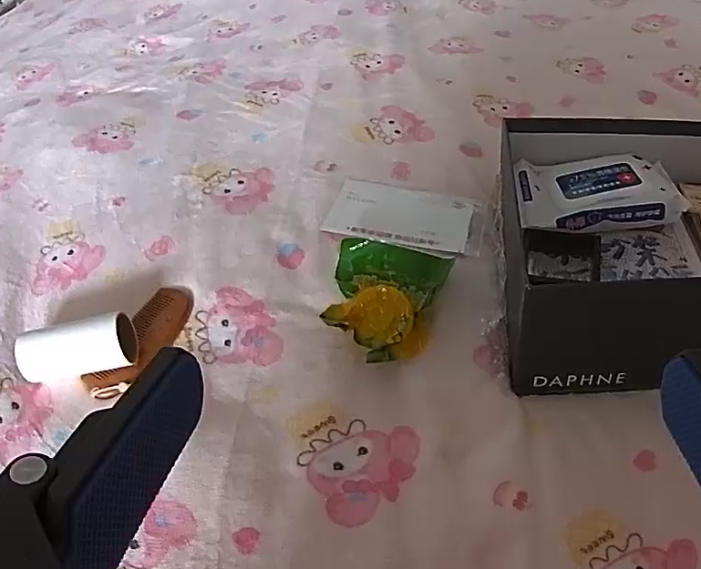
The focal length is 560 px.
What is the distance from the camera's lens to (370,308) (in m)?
0.423

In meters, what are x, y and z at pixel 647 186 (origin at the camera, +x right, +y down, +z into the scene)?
(0.267, -0.083, 0.449)

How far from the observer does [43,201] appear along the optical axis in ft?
1.852

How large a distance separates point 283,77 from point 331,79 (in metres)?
0.072

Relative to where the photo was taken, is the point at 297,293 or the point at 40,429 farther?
the point at 297,293

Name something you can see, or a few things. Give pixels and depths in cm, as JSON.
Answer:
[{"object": "pink quilt", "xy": [249, 73], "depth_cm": 77.5}, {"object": "comb", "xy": [158, 319], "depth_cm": 45.8}]

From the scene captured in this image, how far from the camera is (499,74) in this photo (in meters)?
0.751

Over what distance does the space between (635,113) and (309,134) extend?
1.414 feet

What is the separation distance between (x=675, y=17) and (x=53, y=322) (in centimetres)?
99.7

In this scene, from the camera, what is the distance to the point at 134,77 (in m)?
0.800

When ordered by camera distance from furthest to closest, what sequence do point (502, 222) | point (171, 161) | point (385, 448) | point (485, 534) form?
point (171, 161), point (502, 222), point (385, 448), point (485, 534)

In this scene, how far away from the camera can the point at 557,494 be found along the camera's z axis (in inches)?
13.09

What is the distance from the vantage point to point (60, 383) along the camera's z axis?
1.341 ft

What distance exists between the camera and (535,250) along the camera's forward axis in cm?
46.7

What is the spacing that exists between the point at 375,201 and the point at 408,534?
1.112ft

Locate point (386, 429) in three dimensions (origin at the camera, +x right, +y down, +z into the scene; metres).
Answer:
(0.023, 0.102, 0.384)

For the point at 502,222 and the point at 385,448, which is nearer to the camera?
the point at 385,448

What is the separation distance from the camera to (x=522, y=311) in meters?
0.355
